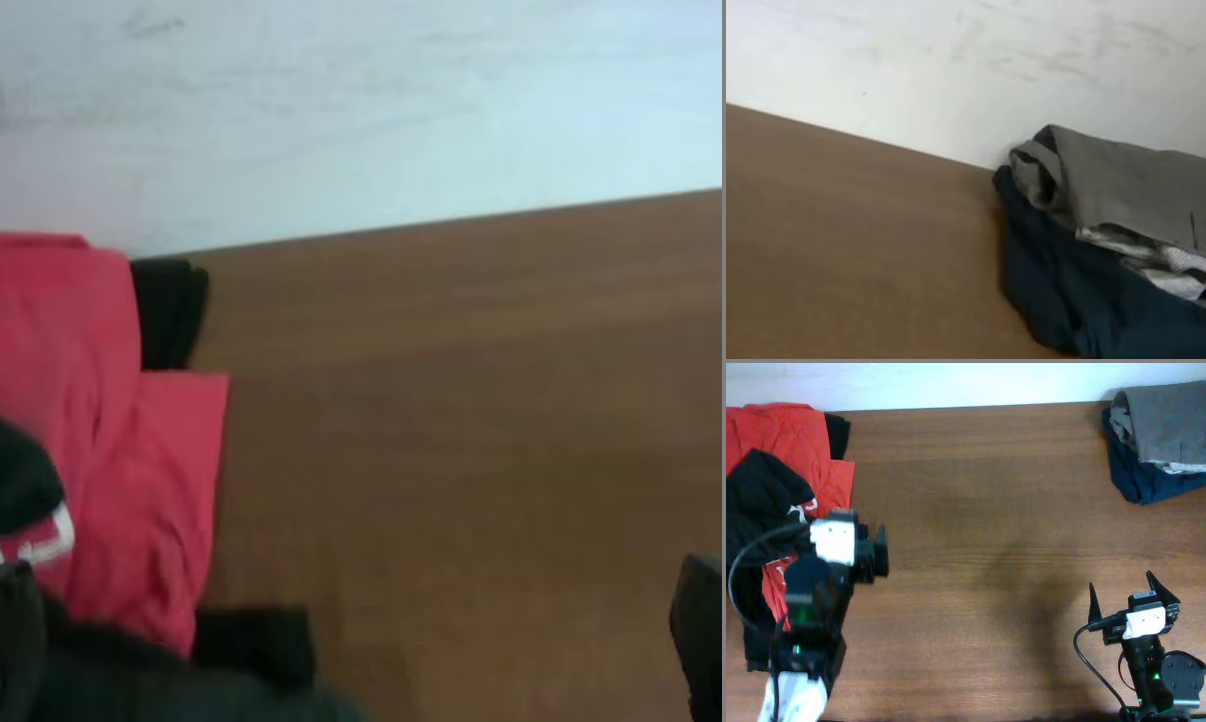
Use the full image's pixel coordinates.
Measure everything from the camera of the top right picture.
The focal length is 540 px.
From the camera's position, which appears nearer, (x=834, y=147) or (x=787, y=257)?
(x=787, y=257)

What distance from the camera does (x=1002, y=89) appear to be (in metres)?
0.602

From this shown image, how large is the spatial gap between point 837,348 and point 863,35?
14.21 inches

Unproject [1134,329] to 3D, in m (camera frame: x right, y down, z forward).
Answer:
(0.113, 0.103, 0.384)

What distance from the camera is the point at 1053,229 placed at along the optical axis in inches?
18.46

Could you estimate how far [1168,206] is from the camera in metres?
0.458

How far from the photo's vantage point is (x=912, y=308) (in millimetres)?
383

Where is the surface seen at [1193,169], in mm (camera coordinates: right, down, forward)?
(203, -9, 523)

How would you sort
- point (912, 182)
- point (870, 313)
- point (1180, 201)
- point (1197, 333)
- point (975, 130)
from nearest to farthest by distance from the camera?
point (870, 313) < point (1197, 333) < point (1180, 201) < point (912, 182) < point (975, 130)

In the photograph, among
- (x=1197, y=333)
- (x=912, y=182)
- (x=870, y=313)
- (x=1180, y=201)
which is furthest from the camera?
(x=912, y=182)

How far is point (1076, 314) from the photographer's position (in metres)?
0.389

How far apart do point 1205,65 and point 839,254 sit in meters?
0.422

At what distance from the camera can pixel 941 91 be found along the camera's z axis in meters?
0.602

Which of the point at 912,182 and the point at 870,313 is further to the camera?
the point at 912,182

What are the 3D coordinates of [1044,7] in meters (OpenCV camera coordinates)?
(0.076, -0.173, 0.566)

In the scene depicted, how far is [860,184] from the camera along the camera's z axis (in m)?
0.524

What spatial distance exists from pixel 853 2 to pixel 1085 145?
27.6 centimetres

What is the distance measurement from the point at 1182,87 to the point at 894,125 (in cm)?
30.8

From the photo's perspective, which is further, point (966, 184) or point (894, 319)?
point (966, 184)

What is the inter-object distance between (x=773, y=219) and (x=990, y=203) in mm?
226

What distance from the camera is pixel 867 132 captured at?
62.4 centimetres

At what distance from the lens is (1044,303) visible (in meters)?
0.404

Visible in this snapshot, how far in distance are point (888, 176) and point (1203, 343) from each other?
0.313 meters
